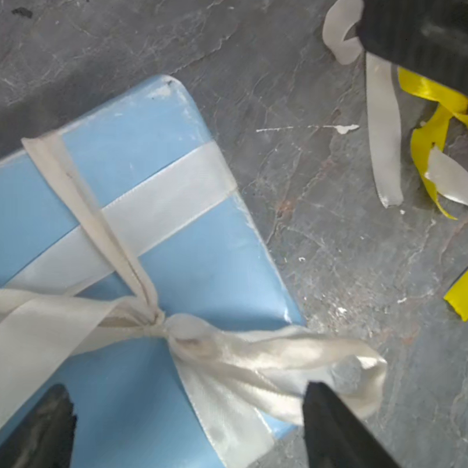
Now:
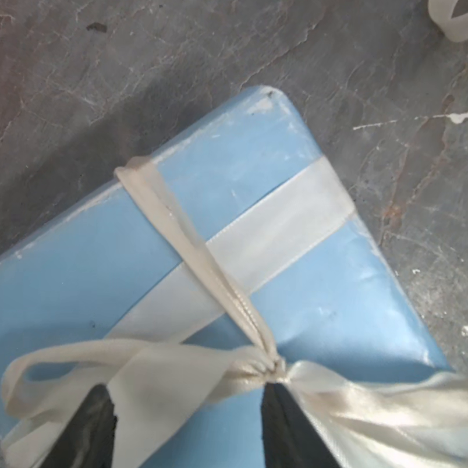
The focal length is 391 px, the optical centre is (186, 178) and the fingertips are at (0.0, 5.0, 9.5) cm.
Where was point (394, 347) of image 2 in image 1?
[260, 305]
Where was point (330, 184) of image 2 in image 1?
[217, 165]
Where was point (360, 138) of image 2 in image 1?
[261, 140]
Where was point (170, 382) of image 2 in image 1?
[52, 327]
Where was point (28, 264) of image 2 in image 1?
out of view
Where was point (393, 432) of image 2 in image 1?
[252, 374]
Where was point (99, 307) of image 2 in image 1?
out of view
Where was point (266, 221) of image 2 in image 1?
[158, 192]
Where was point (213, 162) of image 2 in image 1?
[114, 138]
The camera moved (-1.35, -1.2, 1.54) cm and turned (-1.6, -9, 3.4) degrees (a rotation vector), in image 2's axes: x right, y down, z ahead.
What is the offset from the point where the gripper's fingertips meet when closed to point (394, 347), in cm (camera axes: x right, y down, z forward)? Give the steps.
In image 1: (260, 305)
Lens distortion: small
Without the rotation = (260, 305) rotated by (1.6, 9, -3.4) degrees = (333, 292)
Shift in x = 333 - 394 = -61 px
Pixels from centre = 333 - 186 = 147 px
Depth = (focal length × move right - pixels from centre × move ahead) / shift = (391 × (-1.35) - 147 × 1.54) / (-61) = (-527.85 - 226.38) / (-61) = -754.23 / (-61) = 12.4 cm
Right of the camera ≈ 6.6 cm
Down from the camera ≈ 5.0 cm
From the fingertips = (right, down, depth) - fingertips = (6.6, 5.0, 12.4) - (0.0, 5.0, 9.5) = (6.6, 0.0, 2.9) cm
Between the fingers? no
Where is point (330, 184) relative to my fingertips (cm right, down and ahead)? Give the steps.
In image 1: (217, 165)
Lens distortion: small
Without the rotation = (217, 165) rotated by (1.6, 9, -3.4) degrees = (279, 150)
Shift in x = 279 - 330 = -51 px
Pixels from centre = 279 - 186 = 93 px
Depth = (focal length × move right - pixels from centre × move ahead) / shift = (391 × (-1.35) - 93 × 1.54) / (-51) = (-527.85 - 143.22) / (-51) = -671.07 / (-51) = 13.2 cm
Right of the camera = (x - centre x) × depth / focal length = (330 - 186) × 13.2 / 391 = 4.9 cm
Down from the camera = (y - centre y) × depth / focal length = (184 - 178) × 13.2 / 391 = 0.2 cm
From the fingertips = (right, down, depth) - fingertips = (4.9, 0.2, 13.2) - (0.0, 5.0, 9.5) = (4.9, -4.8, 3.7) cm
Between the fingers? no
